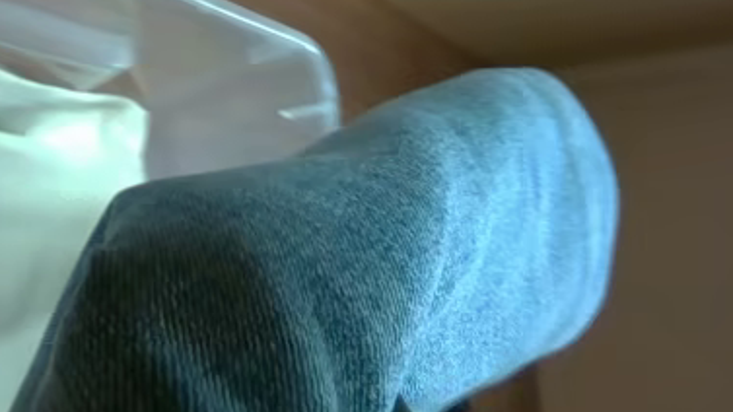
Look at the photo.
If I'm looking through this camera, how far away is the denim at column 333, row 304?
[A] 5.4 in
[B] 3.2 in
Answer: [B]
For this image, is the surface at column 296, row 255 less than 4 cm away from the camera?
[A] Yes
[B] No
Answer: [B]
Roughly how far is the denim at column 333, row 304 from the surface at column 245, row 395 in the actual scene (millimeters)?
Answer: 16 mm
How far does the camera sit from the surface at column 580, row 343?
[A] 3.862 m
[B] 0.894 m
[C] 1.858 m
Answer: [B]
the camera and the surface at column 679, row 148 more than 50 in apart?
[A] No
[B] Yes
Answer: [A]
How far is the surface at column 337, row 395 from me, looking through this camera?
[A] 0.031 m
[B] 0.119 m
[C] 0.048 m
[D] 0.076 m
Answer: [D]
